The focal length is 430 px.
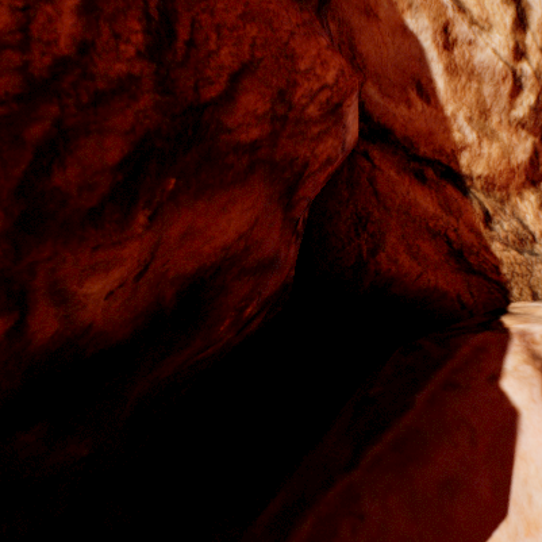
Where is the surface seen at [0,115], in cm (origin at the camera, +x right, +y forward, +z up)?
(-148, 244, 86)

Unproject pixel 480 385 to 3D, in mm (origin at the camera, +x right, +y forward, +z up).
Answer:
(2545, 5133, -1377)

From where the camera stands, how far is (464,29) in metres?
7.13

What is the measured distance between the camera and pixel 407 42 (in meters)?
7.20

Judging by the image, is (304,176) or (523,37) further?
(523,37)

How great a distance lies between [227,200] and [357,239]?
3.71 m

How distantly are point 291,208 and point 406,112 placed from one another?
4038 mm

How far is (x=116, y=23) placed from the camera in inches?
110

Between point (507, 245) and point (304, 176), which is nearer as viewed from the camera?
point (304, 176)

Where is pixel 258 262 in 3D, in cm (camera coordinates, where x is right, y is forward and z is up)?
(-11, 434, 9)

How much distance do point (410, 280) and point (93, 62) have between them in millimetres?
5966

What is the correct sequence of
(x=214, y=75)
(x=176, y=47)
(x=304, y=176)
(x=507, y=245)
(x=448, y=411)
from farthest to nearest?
(x=507, y=245) → (x=448, y=411) → (x=304, y=176) → (x=214, y=75) → (x=176, y=47)

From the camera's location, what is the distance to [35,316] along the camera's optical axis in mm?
2841

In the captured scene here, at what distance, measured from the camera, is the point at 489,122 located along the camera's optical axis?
7434mm

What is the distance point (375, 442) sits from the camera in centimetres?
478

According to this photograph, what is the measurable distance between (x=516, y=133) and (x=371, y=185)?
3110 mm

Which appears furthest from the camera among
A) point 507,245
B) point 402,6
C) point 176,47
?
point 507,245

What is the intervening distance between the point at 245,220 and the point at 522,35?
22.3ft

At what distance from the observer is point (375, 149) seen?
7.04 meters

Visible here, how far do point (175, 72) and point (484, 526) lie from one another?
15.8 feet

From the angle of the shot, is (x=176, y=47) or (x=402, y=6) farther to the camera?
(x=402, y=6)

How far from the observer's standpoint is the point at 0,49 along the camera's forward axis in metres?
2.38

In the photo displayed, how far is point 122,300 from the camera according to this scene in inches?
133
